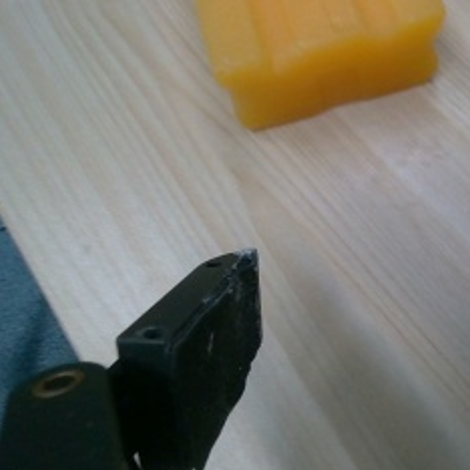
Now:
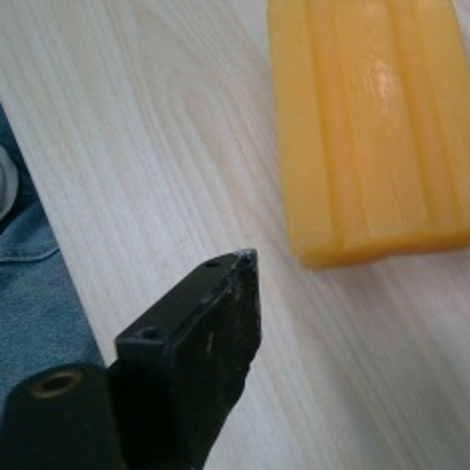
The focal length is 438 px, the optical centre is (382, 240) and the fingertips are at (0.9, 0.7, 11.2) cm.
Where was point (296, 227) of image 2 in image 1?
[217, 47]
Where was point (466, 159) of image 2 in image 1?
out of view
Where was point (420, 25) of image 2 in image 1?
out of view
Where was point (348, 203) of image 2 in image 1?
[273, 23]
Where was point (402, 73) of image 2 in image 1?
out of view
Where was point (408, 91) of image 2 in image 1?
out of view
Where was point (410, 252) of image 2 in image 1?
[356, 94]
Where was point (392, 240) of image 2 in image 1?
[326, 50]
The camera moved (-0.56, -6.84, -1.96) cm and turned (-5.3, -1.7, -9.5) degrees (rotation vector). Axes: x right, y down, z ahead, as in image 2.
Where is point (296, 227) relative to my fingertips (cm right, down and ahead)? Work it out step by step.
Match in image 1: (217, 47)
Lens distortion: small
Without the rotation = (217, 47) rotated by (5.3, 1.7, 9.5) degrees = (263, -26)
Disparity in y = -26 - 227 = -253 px
Pixels from centre = -26 - 240 = -266 px
Depth = (focal length * move down - pixels from centre * move ahead) / disparity = (438 * (-6.84) - (-266) * (-1.96)) / (-253) = (-2995.92 - 521.36) / (-253) = -3517.28 / (-253) = 13.9 cm
Right of the camera = (x - centre x) * depth / focal length = (296 - 382) * 13.9 / 438 = -2.7 cm
Down from the camera = (y - centre y) * depth / focal length = (227 - 240) * 13.9 / 438 = -0.4 cm
Offset = (right, down, depth) - fingertips = (-2.7, -0.4, 13.9) - (0.9, 0.7, 11.2) = (-3.6, -1.1, 2.7) cm
Between the fingers? no
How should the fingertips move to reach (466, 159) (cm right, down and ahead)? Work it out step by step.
Match in image 1: out of view, so can't triangulate
Depth ~ 14.7 cm
Right of the camera = (x - centre x) * depth / focal length = (466 - 382) * 14.7 / 438 = 2.8 cm
Down from the camera = (y - centre y) * depth / focal length = (159 - 240) * 14.7 / 438 = -2.7 cm
Offset = (right, down, depth) - fingertips = (2.8, -2.7, 14.7) - (0.9, 0.7, 11.2) = (1.9, -3.4, 3.5) cm
Between the fingers? no
